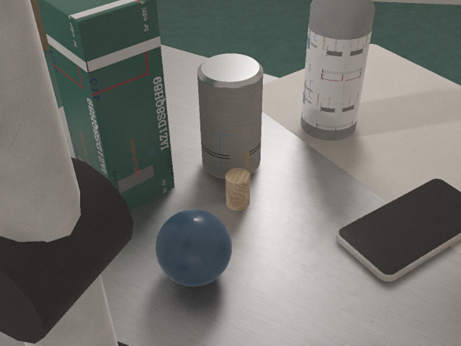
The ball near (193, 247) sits 44.2 cm from the camera.
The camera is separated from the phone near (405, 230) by 52.3 cm.
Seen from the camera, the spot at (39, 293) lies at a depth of 24.1 cm.
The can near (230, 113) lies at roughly 53.8 cm from the camera.
